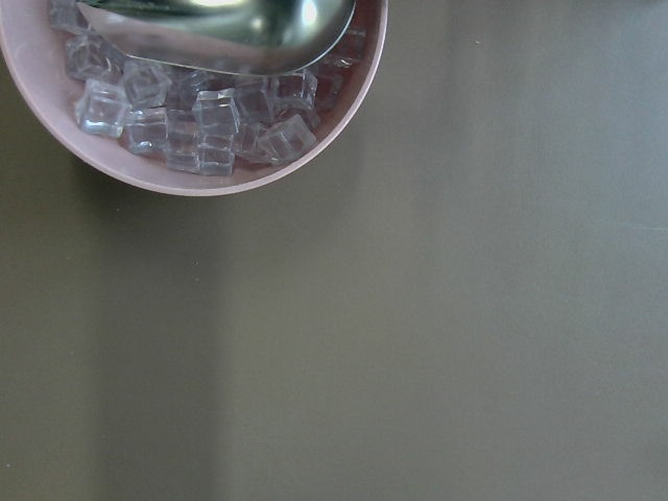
point (46, 45) distance from viewpoint ... 27.2 cm
farther from viewpoint point (176, 78) vs point (568, 440) ... point (568, 440)
depth at point (392, 263) ... 35.7 cm
lens-to-point (161, 48) distance ... 26.4 cm
estimated depth of point (215, 296) ... 34.9 cm
point (141, 210) depth from viewpoint ... 34.3 cm
point-to-point distance point (176, 78)–point (392, 263) ... 19.0 cm
d(point (161, 48), point (46, 45)) ... 6.9 cm
